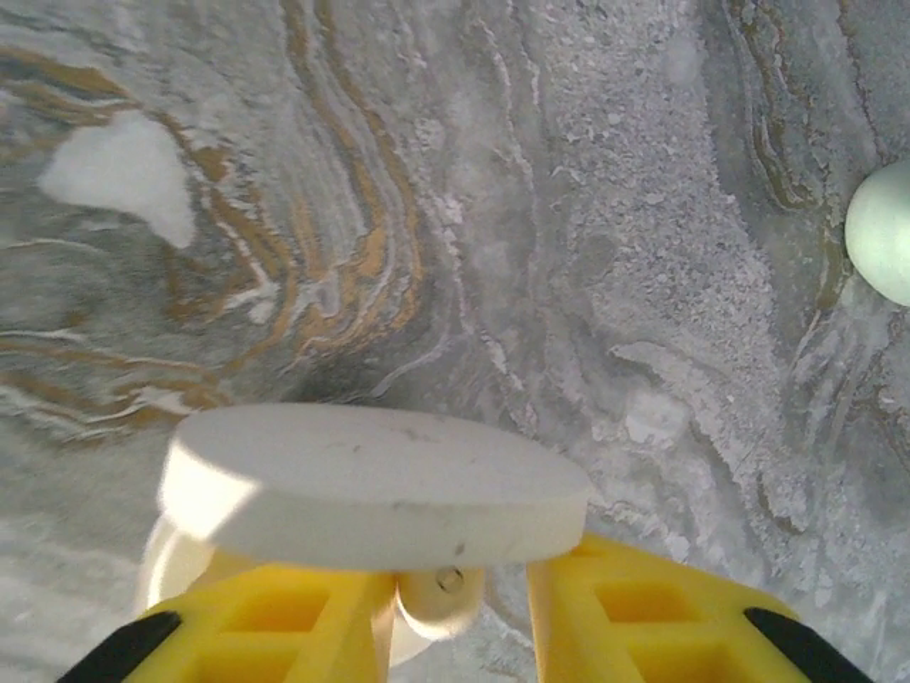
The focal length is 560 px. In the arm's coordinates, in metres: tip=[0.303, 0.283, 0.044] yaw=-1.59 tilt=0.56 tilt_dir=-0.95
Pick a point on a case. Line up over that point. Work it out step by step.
Case: at (373, 491)
Where the gripper would land: (463, 552)
Offset right in the image ≈ -0.022 m
Offset up in the image ≈ 0.023 m
Image right, in the arm's axes = (cos(yaw), sin(yaw)) = (cos(-1.59), sin(-1.59)) = (-0.019, -1.000)
Image up, in the arm's axes = (-sin(yaw), cos(yaw)) = (1.000, -0.019)
Move = offset right · image right + offset up · image up = -0.022 · (-0.019, -1.000) + 0.023 · (1.000, -0.019) = (0.023, 0.022) m
Goal = tip + move = (0.303, 0.283) + (0.023, 0.022) = (0.326, 0.305) m
Length of the move = √(0.023² + 0.022²) = 0.032 m
Lined up to begin with (within 0.02 m)? 0.032 ≥ 0.02, so no
